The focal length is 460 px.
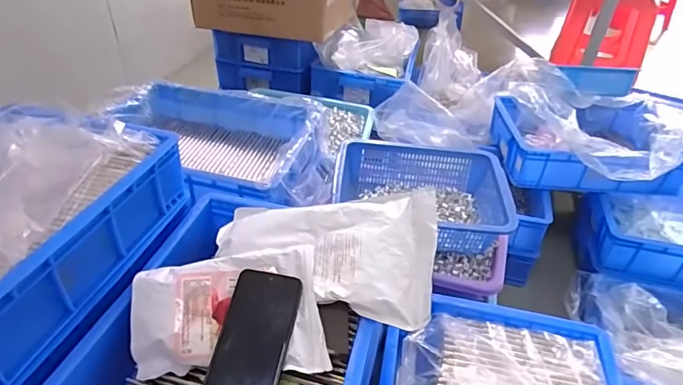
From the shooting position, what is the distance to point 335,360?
50.5 centimetres

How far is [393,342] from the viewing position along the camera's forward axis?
24.74 inches

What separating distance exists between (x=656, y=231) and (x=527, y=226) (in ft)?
0.975

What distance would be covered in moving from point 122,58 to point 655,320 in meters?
1.792

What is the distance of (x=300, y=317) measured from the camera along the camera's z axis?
523 mm

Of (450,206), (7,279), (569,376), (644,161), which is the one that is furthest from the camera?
(644,161)

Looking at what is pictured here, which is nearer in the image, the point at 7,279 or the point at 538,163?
the point at 7,279

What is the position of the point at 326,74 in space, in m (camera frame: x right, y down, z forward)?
(-0.046, -0.364, 1.405)

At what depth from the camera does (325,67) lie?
138.7cm

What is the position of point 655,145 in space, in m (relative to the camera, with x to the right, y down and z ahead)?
(0.692, -0.103, 1.021)

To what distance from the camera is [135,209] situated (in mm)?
602

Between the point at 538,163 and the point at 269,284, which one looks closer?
the point at 269,284

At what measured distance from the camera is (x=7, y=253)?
1.445 ft

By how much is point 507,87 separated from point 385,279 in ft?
3.082

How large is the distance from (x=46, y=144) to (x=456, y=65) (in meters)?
1.244

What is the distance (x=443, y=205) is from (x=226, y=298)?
49.6 centimetres

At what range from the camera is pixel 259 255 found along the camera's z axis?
1.839 feet

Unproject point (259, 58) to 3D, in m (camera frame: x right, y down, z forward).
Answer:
(-0.250, -0.410, 1.396)

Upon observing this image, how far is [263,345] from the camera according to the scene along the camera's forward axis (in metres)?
0.499

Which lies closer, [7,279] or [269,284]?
[7,279]

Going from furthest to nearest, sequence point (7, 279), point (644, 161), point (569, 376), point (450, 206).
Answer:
point (644, 161) → point (450, 206) → point (569, 376) → point (7, 279)

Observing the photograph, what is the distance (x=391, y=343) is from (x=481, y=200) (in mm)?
388

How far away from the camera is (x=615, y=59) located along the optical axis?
79.33 inches
